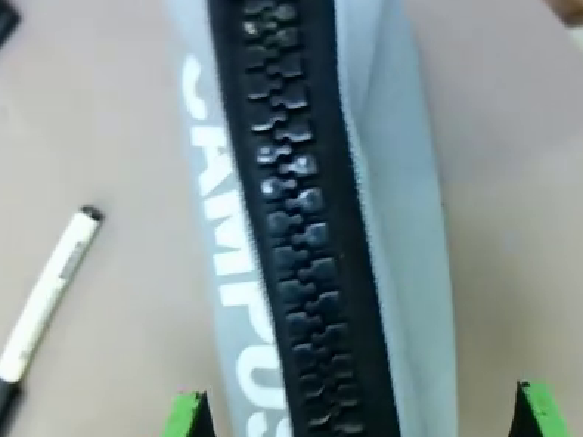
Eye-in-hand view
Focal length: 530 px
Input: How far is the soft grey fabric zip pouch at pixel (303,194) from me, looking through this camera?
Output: 0.120 metres.
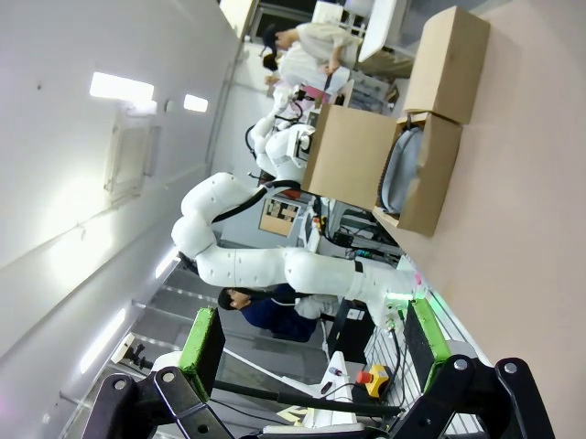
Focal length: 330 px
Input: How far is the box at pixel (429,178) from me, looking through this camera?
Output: 0.628 metres.
